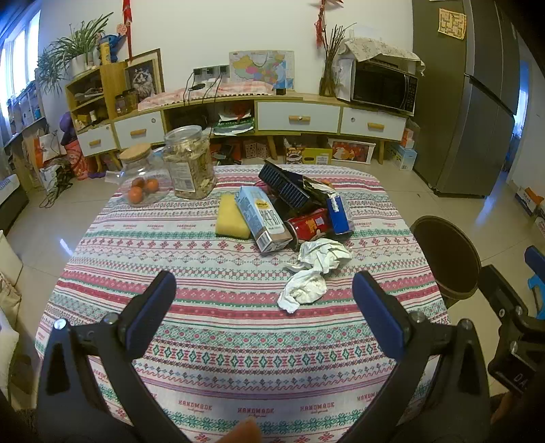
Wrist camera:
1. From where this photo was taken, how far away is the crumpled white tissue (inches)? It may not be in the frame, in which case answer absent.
10.2 inches
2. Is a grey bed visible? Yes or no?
No
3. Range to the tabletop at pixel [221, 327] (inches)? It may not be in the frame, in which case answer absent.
9.3 inches
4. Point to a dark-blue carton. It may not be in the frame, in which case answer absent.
[339, 213]
